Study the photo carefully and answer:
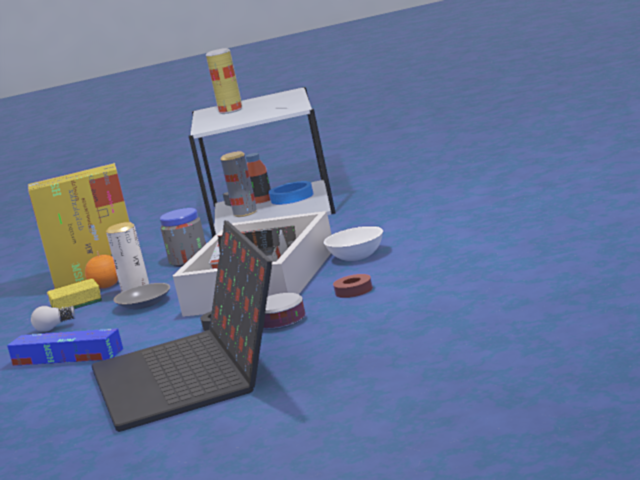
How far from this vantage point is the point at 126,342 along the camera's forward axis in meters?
2.331

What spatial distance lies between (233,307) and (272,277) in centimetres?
22.9

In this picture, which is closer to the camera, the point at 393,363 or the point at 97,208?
the point at 393,363

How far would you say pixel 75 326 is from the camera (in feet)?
8.136

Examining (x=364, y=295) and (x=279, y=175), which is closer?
(x=364, y=295)

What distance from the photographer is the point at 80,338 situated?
2.278 meters

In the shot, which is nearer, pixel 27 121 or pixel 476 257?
pixel 476 257

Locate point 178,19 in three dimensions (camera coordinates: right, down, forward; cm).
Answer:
(-60.4, -94.2, 590.4)

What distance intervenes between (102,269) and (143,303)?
0.210 metres

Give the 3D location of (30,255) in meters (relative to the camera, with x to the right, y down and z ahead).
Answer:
(-0.642, 0.034, 3.067)

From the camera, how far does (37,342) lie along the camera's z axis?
2.305m

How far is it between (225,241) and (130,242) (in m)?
0.397

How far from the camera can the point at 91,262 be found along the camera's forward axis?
2660mm

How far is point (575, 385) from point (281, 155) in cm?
186.7

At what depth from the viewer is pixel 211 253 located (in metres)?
2.532

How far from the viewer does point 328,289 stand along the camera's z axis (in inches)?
93.82

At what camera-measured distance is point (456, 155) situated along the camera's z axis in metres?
3.150
